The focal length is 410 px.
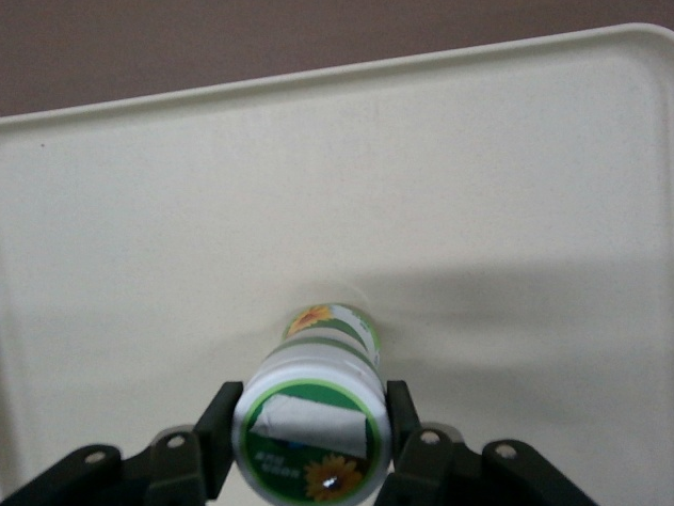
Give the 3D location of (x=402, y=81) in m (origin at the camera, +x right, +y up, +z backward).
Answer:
(0.032, 0.085, -0.203)

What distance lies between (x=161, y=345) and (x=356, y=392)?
0.141 meters

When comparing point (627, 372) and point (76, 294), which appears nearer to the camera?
point (627, 372)

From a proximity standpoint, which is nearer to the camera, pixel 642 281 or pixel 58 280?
pixel 642 281

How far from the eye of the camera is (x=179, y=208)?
21.9cm

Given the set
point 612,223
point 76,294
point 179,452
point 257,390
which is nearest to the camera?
point 179,452

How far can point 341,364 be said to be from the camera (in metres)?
0.134

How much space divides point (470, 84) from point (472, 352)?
0.443 ft

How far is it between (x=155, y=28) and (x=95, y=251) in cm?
12.2

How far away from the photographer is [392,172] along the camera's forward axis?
0.207 metres

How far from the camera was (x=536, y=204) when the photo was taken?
0.665 feet

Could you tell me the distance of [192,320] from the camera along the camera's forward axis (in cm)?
22.3

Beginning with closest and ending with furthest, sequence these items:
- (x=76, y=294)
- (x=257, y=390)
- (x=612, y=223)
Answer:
(x=257, y=390) → (x=612, y=223) → (x=76, y=294)

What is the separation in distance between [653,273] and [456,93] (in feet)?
0.435

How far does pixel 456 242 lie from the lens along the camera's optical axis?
0.682 ft

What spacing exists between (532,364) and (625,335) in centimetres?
4.8

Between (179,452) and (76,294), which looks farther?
(76,294)

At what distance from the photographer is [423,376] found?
8.48 inches

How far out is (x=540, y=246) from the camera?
0.204 meters

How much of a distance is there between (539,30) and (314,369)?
0.191 m

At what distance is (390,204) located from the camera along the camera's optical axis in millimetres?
209

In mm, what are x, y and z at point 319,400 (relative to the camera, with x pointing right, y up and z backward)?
(-6, -47, -131)

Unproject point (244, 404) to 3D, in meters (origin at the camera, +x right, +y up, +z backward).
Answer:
(-0.029, -0.048, -0.131)
